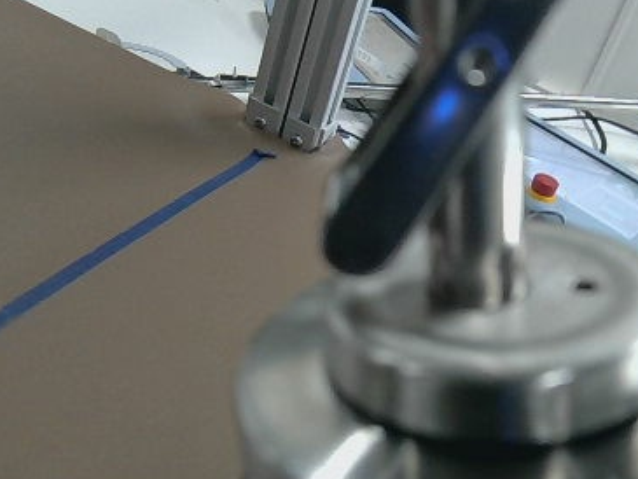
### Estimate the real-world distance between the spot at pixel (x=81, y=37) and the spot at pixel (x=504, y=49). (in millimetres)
640 millimetres

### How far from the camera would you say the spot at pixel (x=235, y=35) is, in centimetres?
107.1 centimetres

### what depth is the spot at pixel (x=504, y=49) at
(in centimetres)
11.9 centimetres

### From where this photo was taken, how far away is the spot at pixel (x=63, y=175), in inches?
21.0 inches

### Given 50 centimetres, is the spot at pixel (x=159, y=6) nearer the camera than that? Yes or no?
no

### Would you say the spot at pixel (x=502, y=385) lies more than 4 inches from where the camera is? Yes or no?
yes

